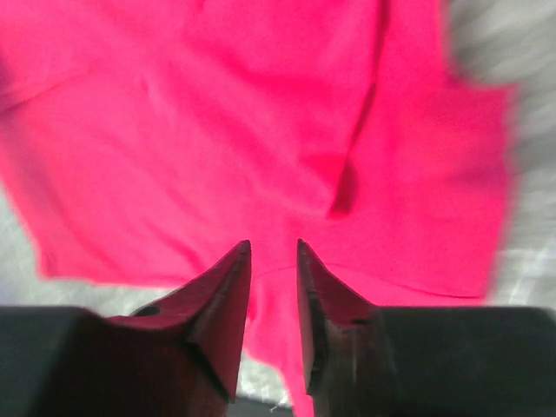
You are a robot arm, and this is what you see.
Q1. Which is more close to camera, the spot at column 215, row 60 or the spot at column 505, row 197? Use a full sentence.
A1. Between the spot at column 505, row 197 and the spot at column 215, row 60, the nearer to the camera turns out to be the spot at column 505, row 197.

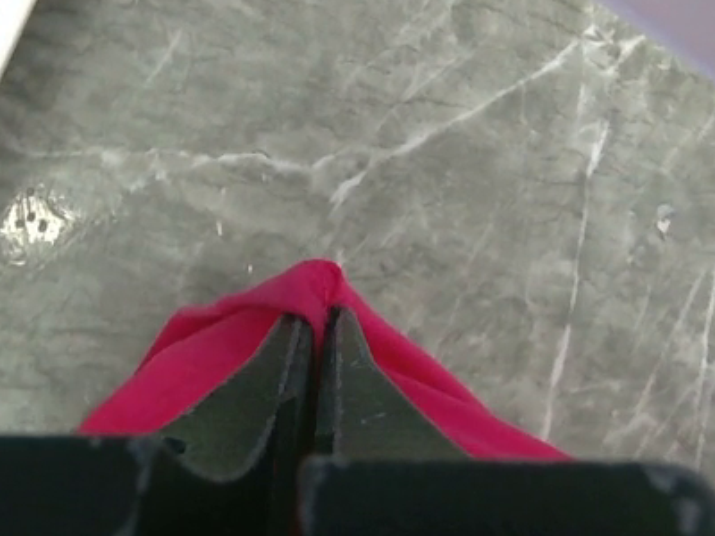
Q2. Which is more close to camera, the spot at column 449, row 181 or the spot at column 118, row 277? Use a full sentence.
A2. Between the spot at column 118, row 277 and the spot at column 449, row 181, the nearer to the camera turns out to be the spot at column 118, row 277.

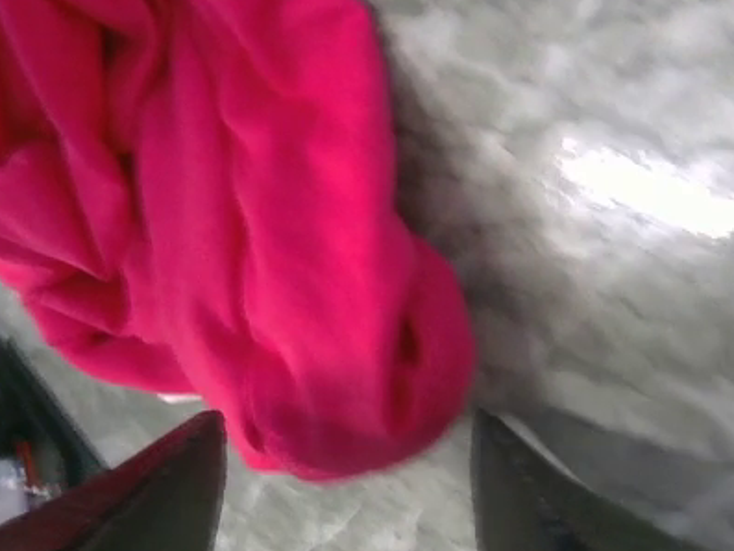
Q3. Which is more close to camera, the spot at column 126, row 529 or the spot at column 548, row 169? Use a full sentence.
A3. Between the spot at column 548, row 169 and the spot at column 126, row 529, the nearer to the camera turns out to be the spot at column 126, row 529.

